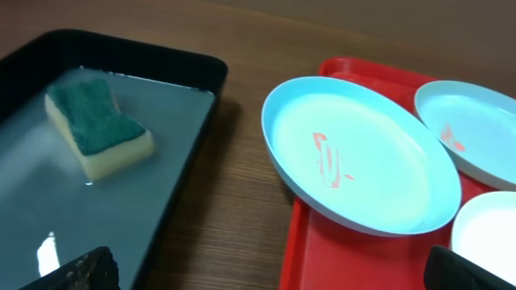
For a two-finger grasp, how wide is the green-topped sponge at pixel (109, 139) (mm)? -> approx. 45 millimeters
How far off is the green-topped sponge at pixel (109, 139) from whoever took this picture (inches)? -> approx. 9.1 inches
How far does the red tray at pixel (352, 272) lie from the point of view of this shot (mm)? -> approx. 215 millimeters
